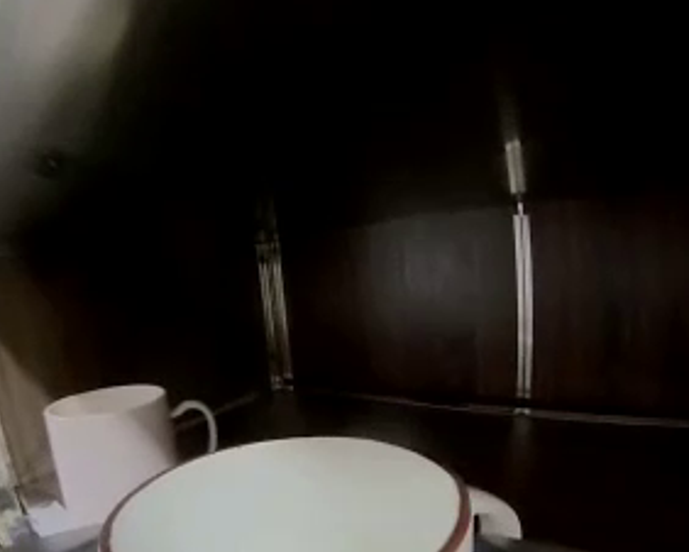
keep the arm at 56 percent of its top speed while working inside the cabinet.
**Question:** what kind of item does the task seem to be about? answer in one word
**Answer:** mugs

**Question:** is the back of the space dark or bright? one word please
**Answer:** dark

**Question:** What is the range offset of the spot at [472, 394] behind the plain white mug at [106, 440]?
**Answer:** 0.256 metres

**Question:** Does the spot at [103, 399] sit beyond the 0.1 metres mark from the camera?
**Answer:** yes

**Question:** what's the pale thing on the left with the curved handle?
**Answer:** it's a plain white mug.

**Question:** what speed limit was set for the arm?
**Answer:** 56 percent of top speed

